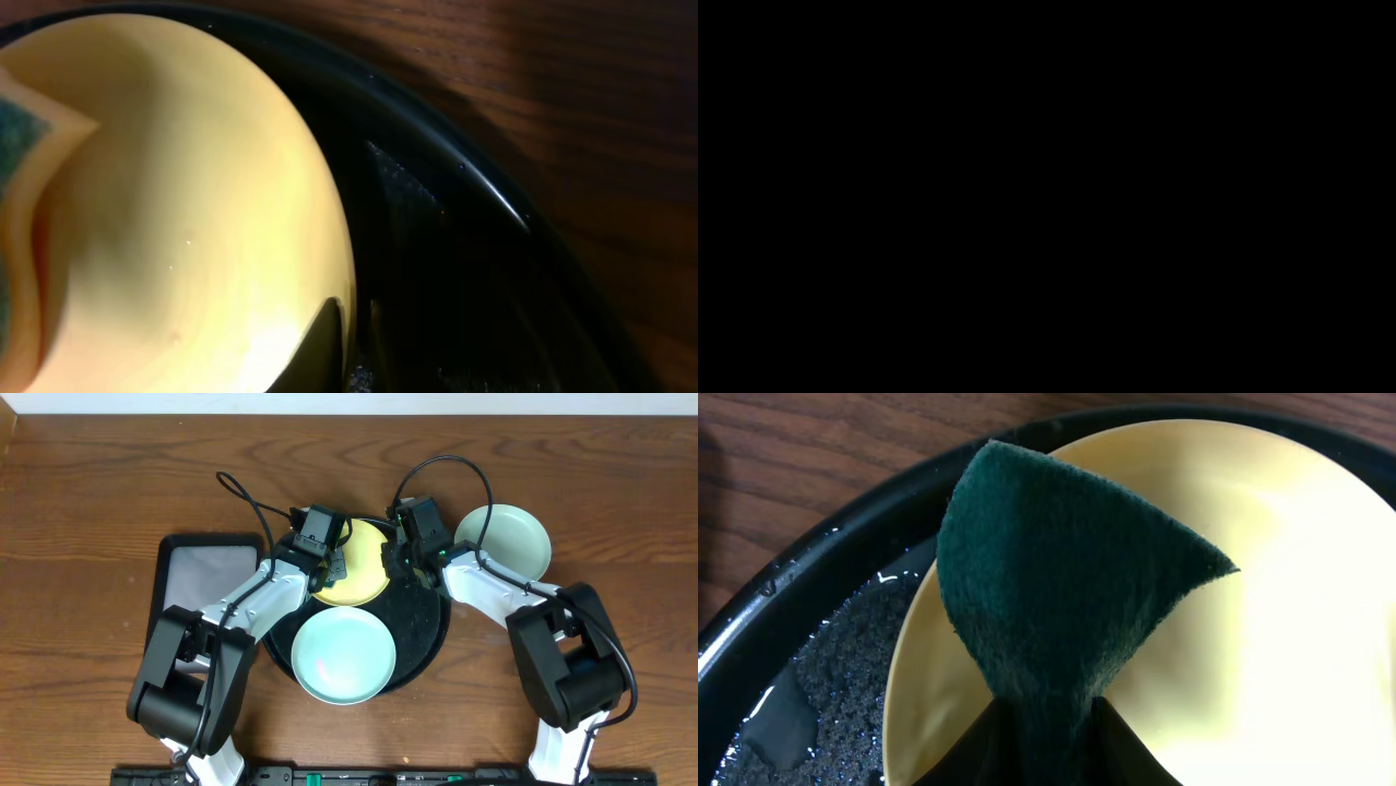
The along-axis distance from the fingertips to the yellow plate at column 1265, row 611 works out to 1.6 in.
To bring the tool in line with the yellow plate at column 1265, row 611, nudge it right.
